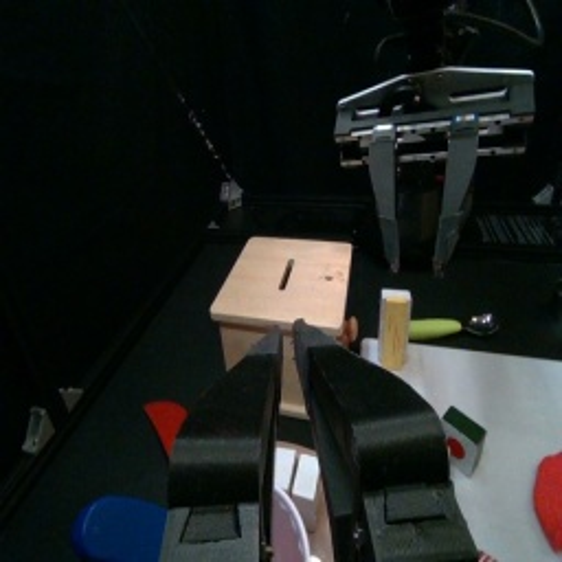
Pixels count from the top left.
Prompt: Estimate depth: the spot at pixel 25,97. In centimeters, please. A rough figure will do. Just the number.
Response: 39

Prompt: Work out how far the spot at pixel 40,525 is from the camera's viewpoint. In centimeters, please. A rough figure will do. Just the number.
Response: 36

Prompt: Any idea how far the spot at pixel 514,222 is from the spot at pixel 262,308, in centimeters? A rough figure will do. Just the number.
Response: 61

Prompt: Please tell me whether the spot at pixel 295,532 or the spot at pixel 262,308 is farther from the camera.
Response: spot at pixel 262,308

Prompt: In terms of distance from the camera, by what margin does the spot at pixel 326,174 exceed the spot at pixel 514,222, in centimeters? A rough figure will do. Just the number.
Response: 16

